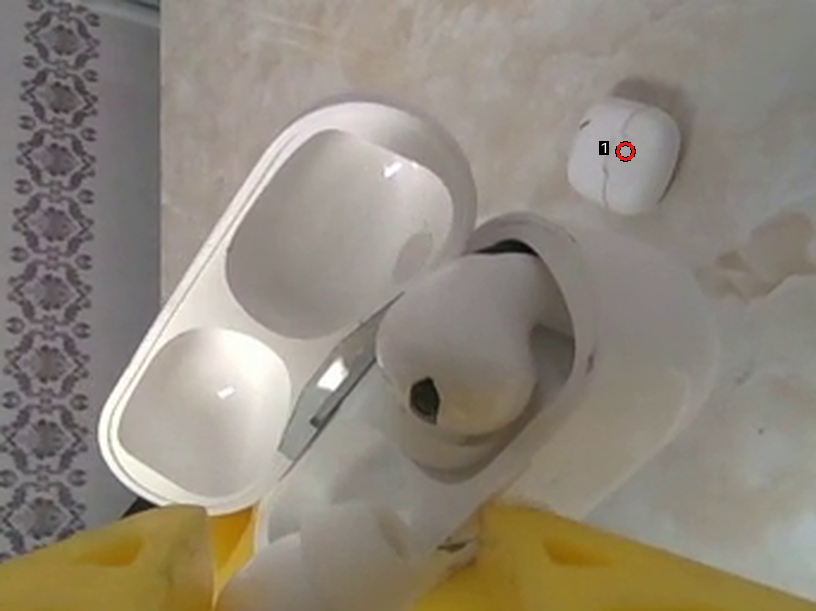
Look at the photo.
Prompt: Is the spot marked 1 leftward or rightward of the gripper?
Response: right

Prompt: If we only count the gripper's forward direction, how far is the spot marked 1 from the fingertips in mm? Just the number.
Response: 279

